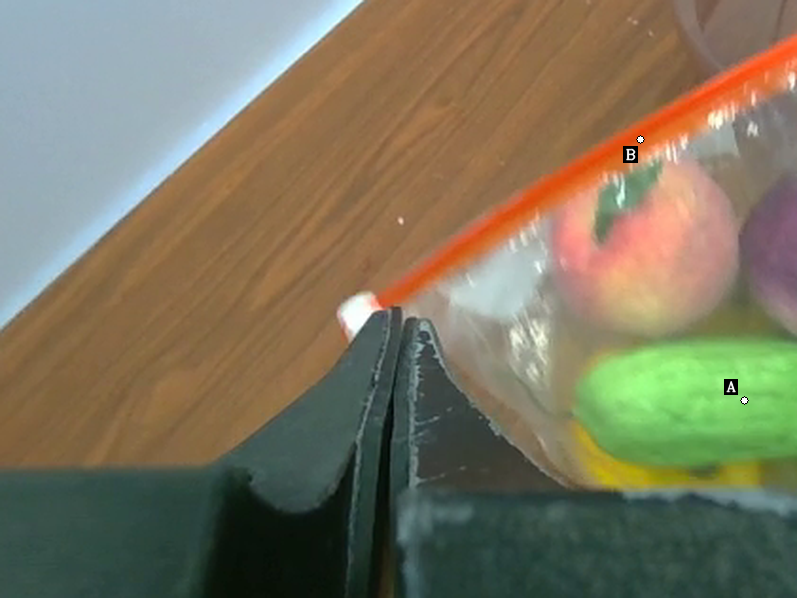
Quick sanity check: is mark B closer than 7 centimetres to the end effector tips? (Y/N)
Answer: N
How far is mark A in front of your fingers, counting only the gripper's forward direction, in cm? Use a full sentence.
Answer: Only counting the approach direction, mark A is forward of the fingertip plane by 4.0 centimetres.
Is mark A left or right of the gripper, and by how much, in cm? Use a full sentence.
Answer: The off-center distance of mark A from the gripper centerline is 11.4 centimetres right.
